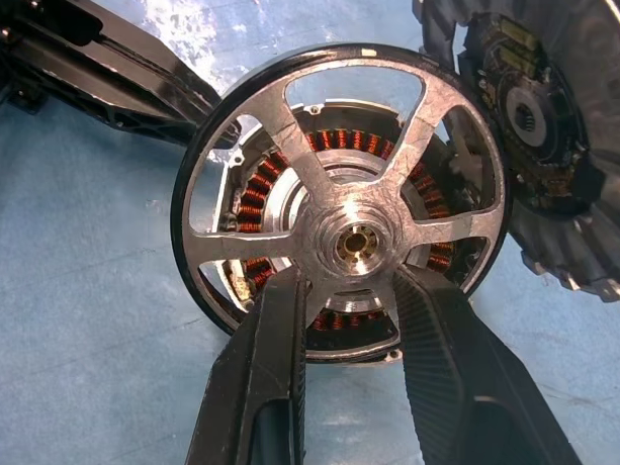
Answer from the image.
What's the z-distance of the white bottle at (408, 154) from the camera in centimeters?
I can't answer that: there isn't a white bottle in the photo.

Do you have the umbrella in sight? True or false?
false

is the camera less than 40 centimetres away from pixel (581, 336)
True or false?
true

Give a pixel on the spoked rotor, and its distance along the optical axis in centimeters.
(357, 242), 9.7 centimetres

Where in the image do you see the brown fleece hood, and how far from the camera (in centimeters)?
I can't see the brown fleece hood here.

